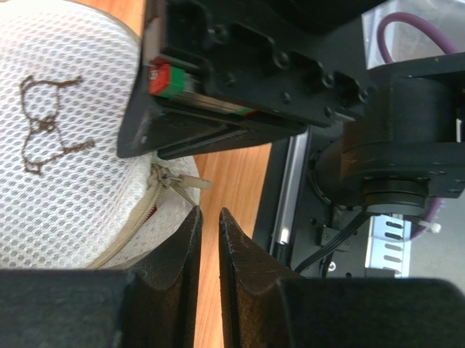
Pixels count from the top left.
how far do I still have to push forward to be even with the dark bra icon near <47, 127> Roughly 0.040 metres.
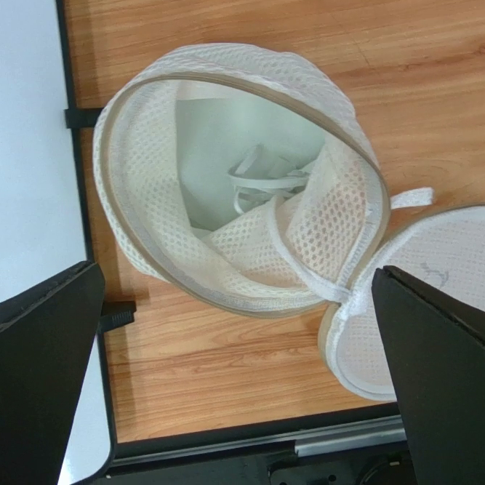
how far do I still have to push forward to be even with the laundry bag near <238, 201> Roughly 0.147 metres.
